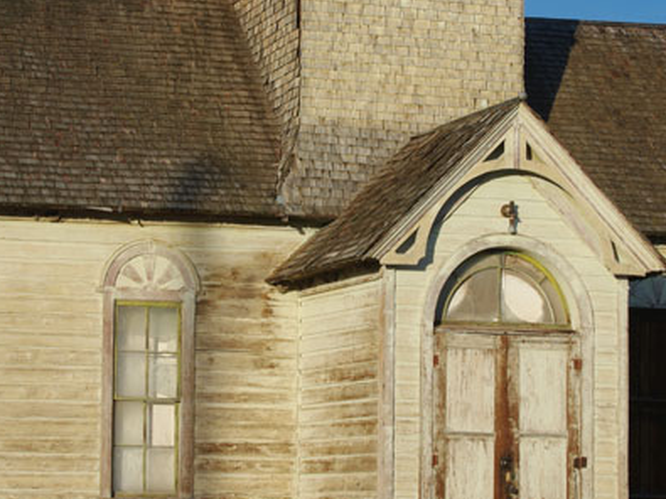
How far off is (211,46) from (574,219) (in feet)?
18.1

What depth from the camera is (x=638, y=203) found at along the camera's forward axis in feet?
73.8

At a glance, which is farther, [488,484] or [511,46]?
[511,46]

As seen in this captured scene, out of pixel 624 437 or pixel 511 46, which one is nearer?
pixel 624 437

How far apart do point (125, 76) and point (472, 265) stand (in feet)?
16.1

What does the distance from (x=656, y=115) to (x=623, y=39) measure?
5.53 feet

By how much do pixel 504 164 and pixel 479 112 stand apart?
1.50 m

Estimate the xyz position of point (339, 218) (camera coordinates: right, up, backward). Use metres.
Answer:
(0.07, 0.33, -21.23)

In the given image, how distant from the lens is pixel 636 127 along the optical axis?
77.9 feet

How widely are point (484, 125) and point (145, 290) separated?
3936mm

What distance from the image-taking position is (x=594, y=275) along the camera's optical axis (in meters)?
19.8

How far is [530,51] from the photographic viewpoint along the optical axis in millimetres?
24556

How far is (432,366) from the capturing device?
63.2 feet

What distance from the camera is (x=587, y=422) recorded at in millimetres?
19535

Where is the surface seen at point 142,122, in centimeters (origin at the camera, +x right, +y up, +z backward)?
(-205, 137, -2167)

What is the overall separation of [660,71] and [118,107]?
7069 millimetres

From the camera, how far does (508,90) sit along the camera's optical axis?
909 inches

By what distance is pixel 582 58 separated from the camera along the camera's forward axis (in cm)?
2478

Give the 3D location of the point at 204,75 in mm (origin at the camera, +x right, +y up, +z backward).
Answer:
(-1445, 1968, -22740)

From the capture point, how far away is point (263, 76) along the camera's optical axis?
23.0 m
